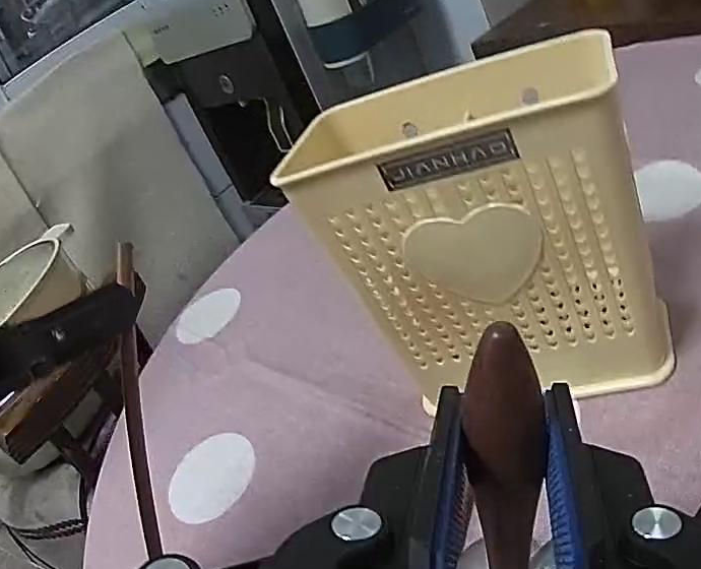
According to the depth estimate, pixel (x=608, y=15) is 0.713 m from the camera.
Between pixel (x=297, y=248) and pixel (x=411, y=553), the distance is 0.496 m.
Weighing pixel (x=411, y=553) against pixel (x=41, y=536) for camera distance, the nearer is pixel (x=411, y=553).
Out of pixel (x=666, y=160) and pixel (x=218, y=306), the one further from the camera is pixel (x=218, y=306).
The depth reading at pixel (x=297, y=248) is 0.563 m.
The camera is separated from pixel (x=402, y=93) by 0.282 m.
